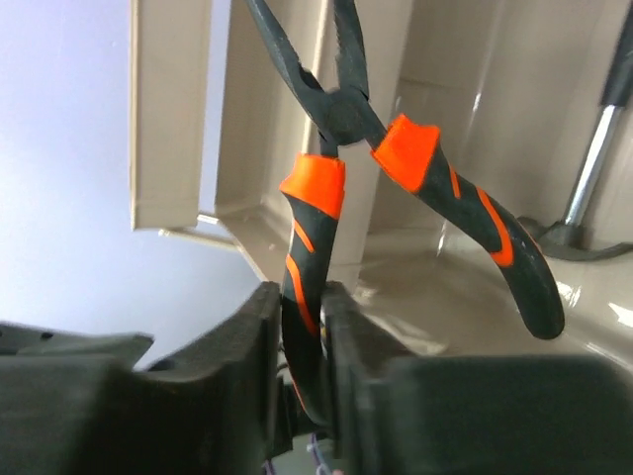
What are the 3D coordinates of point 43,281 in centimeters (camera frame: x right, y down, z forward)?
(-40.6, 6.2, 56.5)

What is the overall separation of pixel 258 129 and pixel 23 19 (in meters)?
0.374

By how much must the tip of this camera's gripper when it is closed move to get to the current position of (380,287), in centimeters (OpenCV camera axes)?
(5.0, 1.5, 13.3)

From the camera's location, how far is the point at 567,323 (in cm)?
23.2

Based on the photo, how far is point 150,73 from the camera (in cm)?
24.2

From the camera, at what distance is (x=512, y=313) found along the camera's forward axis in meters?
0.261

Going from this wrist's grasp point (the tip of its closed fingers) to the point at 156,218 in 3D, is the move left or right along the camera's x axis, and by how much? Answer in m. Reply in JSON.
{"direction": "left", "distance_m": 0.109}

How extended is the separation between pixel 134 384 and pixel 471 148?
29.9cm

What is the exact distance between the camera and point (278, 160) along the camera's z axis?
0.323 m

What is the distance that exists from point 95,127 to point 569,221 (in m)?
0.564

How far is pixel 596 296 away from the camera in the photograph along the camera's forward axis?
0.217 metres

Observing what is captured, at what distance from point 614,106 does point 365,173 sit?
141mm

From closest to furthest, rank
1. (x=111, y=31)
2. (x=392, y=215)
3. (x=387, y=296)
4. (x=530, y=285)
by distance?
1. (x=530, y=285)
2. (x=387, y=296)
3. (x=392, y=215)
4. (x=111, y=31)

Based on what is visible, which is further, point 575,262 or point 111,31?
point 111,31

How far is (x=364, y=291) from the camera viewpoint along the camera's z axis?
0.274 metres

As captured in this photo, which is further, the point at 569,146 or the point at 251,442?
the point at 569,146

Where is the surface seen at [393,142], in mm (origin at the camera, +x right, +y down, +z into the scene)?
(22, -28, 113)

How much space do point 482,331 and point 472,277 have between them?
62 mm

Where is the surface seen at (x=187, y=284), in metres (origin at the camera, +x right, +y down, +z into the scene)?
(-0.225, 0.077, 0.663)

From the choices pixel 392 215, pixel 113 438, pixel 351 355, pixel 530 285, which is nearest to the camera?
pixel 113 438

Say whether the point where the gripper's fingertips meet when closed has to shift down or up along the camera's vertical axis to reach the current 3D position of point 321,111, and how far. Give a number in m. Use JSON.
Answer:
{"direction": "up", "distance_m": 0.058}

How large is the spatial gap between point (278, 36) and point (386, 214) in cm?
19.6

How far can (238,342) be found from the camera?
0.286 feet

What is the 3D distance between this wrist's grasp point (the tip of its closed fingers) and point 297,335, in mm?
28

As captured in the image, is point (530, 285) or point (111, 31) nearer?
point (530, 285)

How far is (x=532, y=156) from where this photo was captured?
9.98 inches

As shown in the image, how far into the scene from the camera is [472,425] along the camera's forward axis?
30mm
